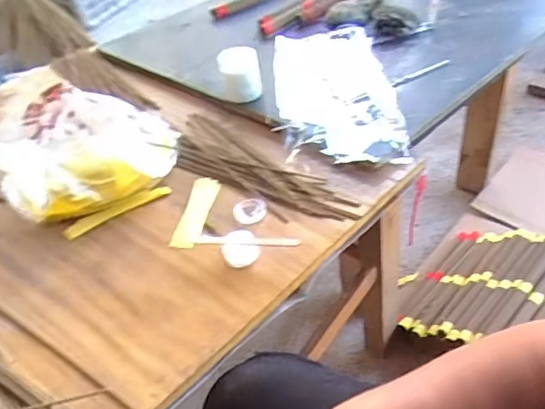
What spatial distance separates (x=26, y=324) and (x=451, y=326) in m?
0.63

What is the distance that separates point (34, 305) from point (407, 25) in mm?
749

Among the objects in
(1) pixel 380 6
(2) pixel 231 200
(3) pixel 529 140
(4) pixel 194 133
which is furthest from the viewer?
(3) pixel 529 140

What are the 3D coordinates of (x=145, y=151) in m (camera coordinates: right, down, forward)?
(-0.173, -0.071, 0.735)

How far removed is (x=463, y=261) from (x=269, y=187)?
1.761ft

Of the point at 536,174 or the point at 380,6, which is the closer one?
the point at 380,6

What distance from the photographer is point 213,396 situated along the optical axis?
468 millimetres

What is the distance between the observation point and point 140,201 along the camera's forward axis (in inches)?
26.64

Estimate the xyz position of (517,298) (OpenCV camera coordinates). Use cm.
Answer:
(41.6, 15.9, 80.2)

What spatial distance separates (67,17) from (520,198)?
77.91 inches

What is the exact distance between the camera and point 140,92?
0.93 metres

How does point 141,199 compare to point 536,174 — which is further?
point 536,174

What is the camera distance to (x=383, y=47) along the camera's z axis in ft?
2.97

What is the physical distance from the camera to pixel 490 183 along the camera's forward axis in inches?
47.36

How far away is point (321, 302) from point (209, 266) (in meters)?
0.52

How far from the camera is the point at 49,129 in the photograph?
31.80 inches

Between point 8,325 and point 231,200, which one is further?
point 231,200

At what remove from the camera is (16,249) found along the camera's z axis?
64.6 centimetres

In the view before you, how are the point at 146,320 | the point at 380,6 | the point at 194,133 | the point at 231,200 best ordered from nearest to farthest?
the point at 146,320
the point at 231,200
the point at 194,133
the point at 380,6

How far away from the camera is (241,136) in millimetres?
770

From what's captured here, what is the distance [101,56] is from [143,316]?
687 mm

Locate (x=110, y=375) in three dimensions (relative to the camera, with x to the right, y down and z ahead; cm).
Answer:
(-15.2, 16.3, 48.1)

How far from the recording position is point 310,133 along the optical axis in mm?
694
